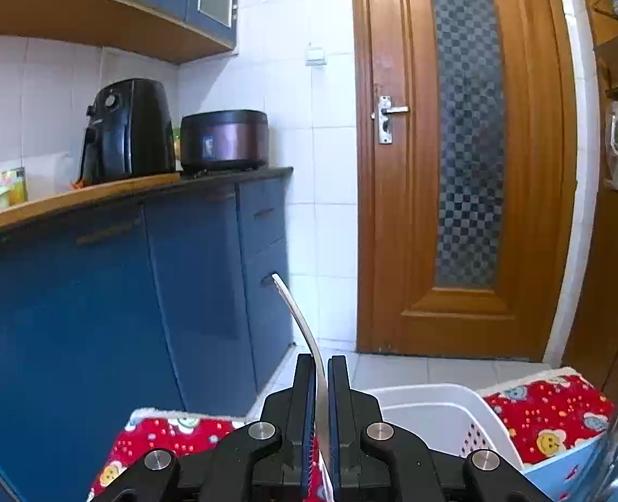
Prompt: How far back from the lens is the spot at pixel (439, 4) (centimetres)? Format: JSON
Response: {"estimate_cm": 95.0}

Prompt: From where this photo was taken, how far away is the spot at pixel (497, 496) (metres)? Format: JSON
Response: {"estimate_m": 0.046}

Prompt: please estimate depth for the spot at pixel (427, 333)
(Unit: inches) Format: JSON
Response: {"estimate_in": 51.0}

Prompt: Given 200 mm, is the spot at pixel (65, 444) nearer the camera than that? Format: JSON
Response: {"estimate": false}

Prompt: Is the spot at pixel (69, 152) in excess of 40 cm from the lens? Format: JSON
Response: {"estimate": true}

